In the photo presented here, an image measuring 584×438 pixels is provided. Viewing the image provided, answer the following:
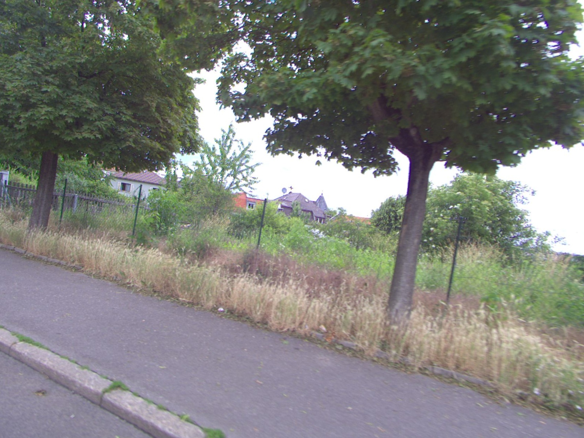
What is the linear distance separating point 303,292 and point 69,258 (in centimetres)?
459

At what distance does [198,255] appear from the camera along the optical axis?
268 inches

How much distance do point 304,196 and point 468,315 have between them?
2341 inches

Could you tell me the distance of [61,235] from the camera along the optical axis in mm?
7690

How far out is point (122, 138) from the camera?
21.3 ft

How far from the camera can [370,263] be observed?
9544 millimetres

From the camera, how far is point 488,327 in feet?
15.0

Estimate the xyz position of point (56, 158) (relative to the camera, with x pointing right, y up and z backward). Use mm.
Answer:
(-5407, 1343, -7980)

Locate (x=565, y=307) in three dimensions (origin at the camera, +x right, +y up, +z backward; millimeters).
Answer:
(3796, -1194, -5214)

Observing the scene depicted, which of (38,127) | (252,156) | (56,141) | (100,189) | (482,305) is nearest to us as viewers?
(482,305)

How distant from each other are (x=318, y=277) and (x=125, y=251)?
4135 mm

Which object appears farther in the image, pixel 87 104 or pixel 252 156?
pixel 252 156

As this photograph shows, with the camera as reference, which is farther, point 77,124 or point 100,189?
point 100,189

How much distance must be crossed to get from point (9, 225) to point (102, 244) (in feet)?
8.89

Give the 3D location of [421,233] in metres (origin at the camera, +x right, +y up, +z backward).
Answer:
(1.52, -0.16, -4.34)

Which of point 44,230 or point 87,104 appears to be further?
point 44,230

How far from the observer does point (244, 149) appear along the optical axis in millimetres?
20356

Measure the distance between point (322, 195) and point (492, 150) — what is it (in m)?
65.5

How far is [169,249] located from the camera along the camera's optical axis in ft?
23.6

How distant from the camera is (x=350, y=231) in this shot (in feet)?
68.4

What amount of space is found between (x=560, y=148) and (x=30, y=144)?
299 inches

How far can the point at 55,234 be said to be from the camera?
738 centimetres

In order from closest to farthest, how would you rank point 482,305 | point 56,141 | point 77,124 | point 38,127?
point 482,305 < point 38,127 < point 56,141 < point 77,124
